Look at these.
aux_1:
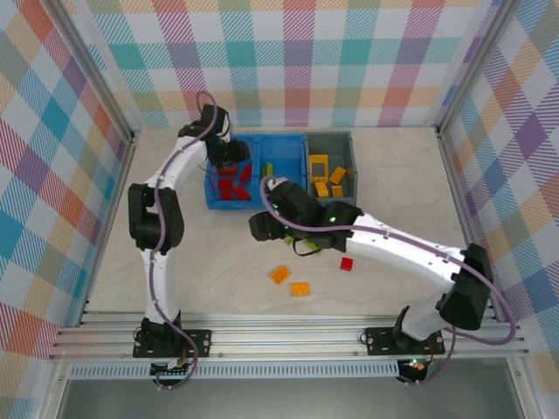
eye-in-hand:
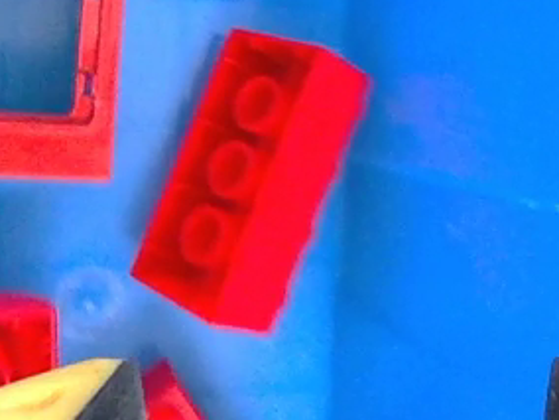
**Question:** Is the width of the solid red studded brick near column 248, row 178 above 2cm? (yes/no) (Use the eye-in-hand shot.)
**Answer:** yes

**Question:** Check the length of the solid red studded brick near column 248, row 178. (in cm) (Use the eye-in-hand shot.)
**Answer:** The true length of the solid red studded brick near column 248, row 178, not its pixel size, is 6.5cm.

